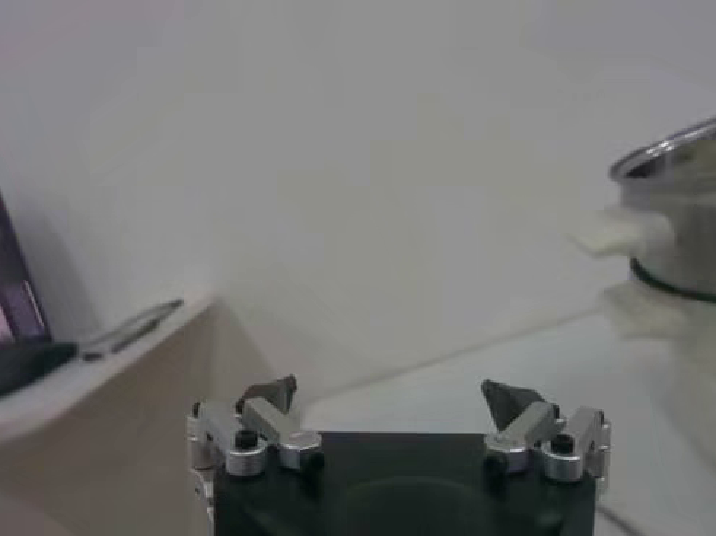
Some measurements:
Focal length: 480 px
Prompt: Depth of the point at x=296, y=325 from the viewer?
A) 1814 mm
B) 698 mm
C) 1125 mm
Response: B)

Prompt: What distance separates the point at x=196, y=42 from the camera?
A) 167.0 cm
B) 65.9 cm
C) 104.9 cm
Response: B)

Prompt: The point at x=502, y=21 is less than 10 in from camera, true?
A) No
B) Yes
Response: A)

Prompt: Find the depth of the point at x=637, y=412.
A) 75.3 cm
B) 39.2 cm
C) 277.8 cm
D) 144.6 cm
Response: B)

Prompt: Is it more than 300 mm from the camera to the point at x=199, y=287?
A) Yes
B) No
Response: A)

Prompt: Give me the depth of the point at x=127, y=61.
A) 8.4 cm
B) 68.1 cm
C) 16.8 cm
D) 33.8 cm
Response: B)

